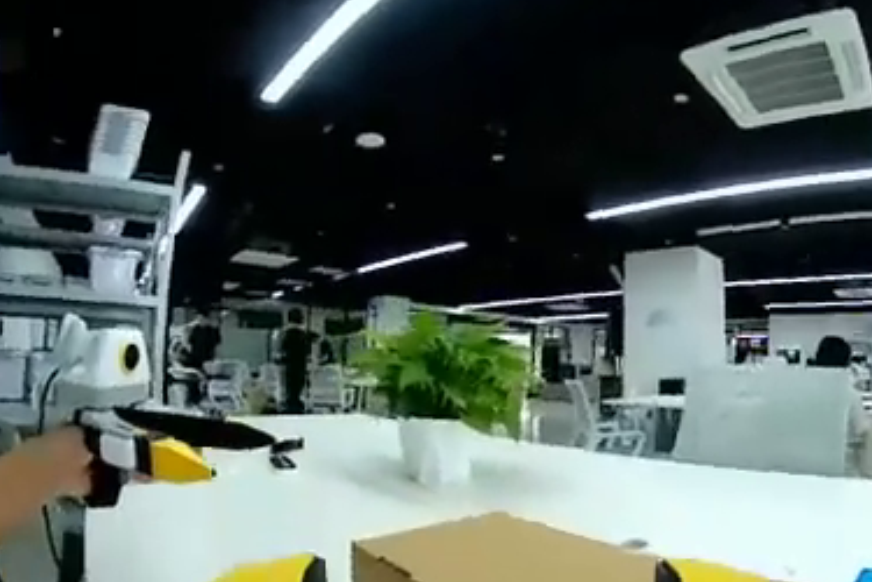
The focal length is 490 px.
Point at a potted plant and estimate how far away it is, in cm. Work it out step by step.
Position in the image: (447, 380)
Endpoints: (395, 416), (524, 358)
Size in pixels = √((524 − 395)² + (416 − 358)²) = 141 px
True size ≈ 26.9 cm
Distance from the camera = focal length × true size ÷ size in pixels = 490 × 26.9 ÷ 141 = 93.5 cm
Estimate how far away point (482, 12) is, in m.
2.12
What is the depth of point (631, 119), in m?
3.02
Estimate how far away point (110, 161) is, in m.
1.77
